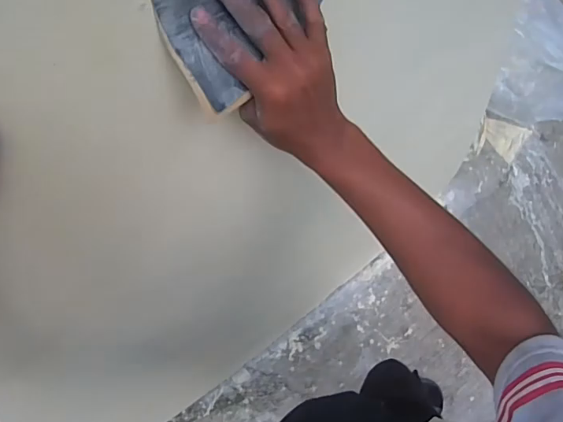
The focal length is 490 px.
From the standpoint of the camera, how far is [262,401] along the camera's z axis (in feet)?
4.733

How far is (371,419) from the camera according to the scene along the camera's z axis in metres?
0.568

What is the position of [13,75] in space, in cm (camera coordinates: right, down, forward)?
(-16.6, -8.5, 26.1)

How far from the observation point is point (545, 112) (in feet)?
4.162

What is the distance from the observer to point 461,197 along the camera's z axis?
133.0 cm

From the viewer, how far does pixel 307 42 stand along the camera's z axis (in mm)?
360

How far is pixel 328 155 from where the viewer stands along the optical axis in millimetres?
399

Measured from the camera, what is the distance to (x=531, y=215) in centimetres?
133.9

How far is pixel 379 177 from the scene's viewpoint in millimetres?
405

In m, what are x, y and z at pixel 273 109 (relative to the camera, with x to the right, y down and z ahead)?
(-0.006, -0.078, 0.368)

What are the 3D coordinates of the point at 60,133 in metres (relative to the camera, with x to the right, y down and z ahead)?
(-0.159, -0.056, 0.323)

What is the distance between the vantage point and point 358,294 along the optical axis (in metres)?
1.384
